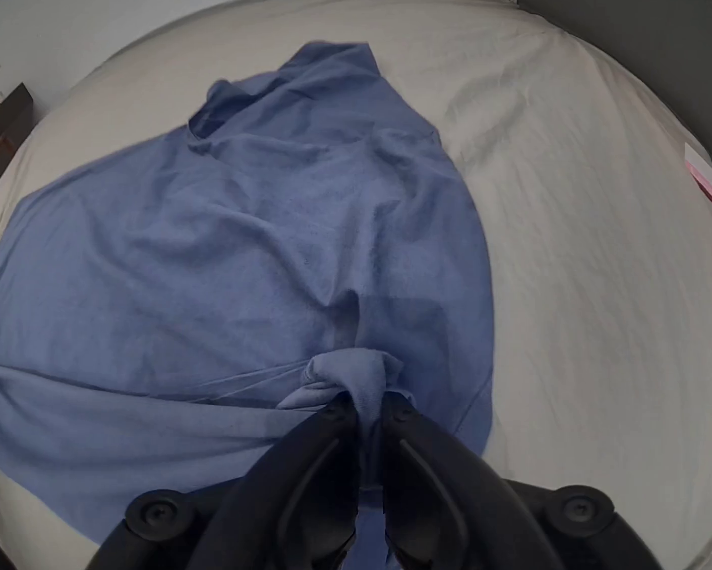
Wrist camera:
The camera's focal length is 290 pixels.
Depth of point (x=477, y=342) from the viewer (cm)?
12.9cm
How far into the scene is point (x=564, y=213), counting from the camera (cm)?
16.3cm
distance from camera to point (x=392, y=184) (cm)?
17.0cm
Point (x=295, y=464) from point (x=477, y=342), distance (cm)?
10.0cm
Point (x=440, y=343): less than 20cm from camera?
yep
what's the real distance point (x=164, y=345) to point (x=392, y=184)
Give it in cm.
16.6cm
